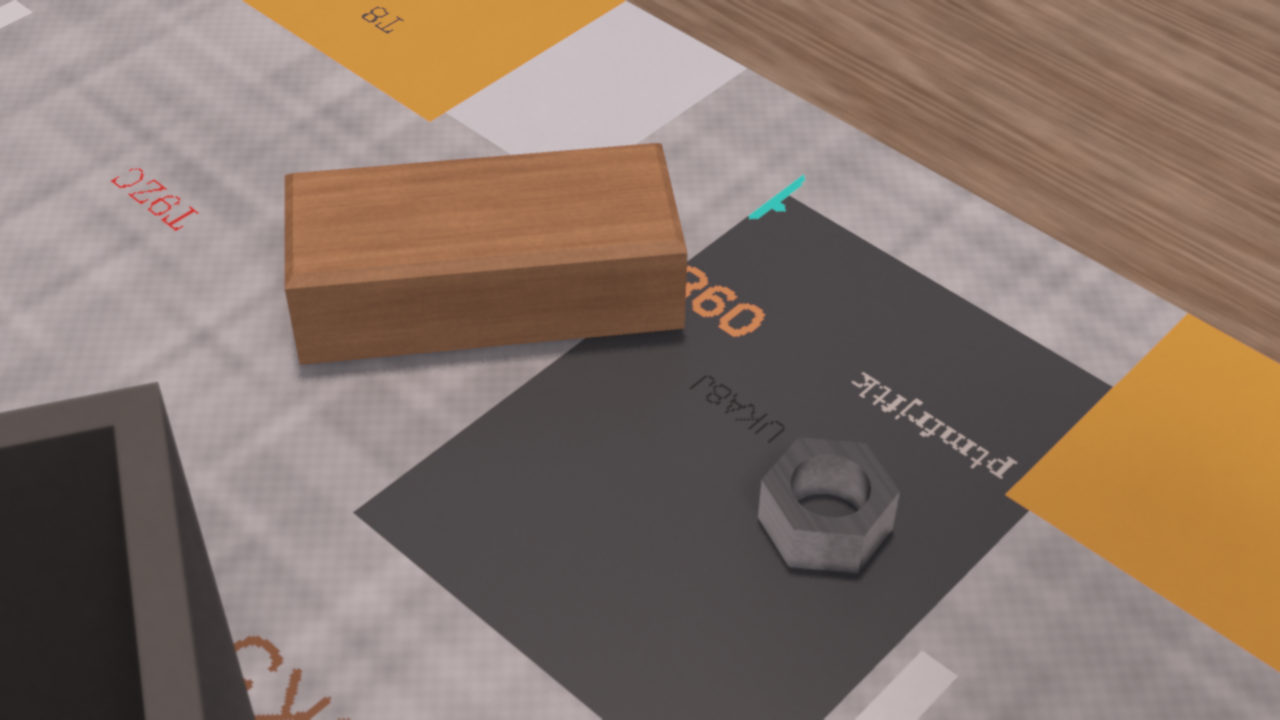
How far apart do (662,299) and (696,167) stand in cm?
4.1

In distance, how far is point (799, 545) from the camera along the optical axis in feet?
0.741

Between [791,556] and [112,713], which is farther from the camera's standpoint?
[791,556]

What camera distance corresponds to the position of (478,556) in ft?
0.757

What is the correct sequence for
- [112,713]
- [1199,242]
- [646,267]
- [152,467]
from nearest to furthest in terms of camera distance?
[152,467] → [112,713] → [646,267] → [1199,242]

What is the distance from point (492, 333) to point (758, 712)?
7.2 cm

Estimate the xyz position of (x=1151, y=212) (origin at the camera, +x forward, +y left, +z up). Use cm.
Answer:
(168.6, -50.5, 14.6)

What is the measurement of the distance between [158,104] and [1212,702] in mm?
196

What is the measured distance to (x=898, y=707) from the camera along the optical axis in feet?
0.706

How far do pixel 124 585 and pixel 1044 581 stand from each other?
0.123m

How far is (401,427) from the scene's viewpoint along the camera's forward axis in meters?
0.246

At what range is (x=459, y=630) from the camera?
22.2 centimetres

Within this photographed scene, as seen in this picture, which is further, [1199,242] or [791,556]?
[1199,242]

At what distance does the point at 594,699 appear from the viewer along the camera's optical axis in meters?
0.216

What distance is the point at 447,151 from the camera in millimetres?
289

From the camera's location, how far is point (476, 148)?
289 mm

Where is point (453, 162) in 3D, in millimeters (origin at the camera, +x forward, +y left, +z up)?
(258, 28, 30)
